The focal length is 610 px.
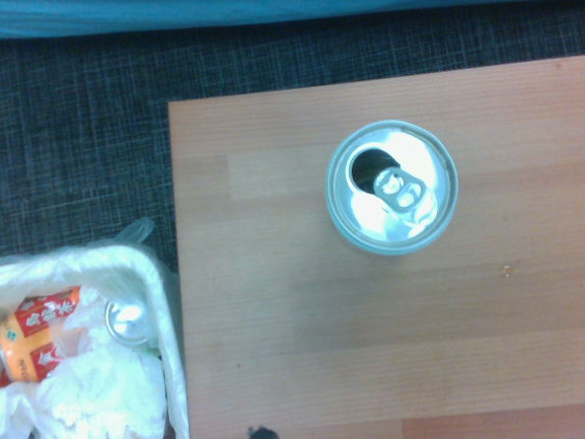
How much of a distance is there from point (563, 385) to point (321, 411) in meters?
0.15

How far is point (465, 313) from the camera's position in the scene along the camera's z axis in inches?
15.26

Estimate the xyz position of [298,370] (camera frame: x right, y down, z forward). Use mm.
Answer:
(4, 96, 391)

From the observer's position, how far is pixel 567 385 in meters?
0.38

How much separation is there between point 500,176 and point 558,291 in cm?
8.0

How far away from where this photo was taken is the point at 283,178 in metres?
0.41

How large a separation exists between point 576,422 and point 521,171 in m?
0.16

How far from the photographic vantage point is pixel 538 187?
39.5cm

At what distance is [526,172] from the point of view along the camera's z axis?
39.6 centimetres

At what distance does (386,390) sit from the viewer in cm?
38.5

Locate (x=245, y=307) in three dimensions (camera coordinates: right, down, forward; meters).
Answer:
(-0.030, 0.057, 0.398)

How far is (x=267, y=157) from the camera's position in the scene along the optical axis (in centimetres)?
41.0

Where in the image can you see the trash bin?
(166, 308)

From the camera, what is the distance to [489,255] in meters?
0.39

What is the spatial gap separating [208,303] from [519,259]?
20.1 cm
